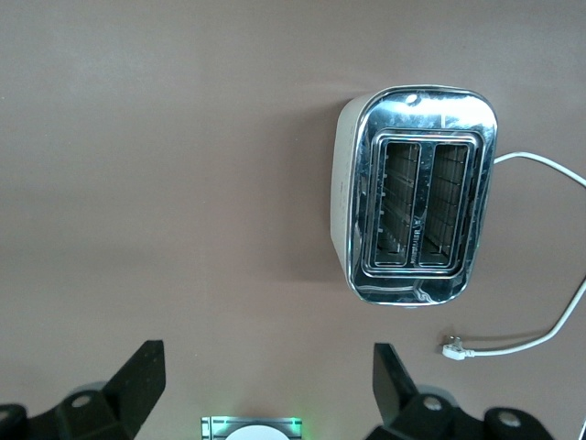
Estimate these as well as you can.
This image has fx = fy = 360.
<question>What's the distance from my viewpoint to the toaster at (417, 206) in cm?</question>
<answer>38.8</answer>
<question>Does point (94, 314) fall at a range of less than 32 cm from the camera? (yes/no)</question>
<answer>no</answer>
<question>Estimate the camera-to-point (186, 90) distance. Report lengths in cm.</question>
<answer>51.5</answer>
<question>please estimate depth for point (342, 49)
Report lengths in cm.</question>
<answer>50.6</answer>
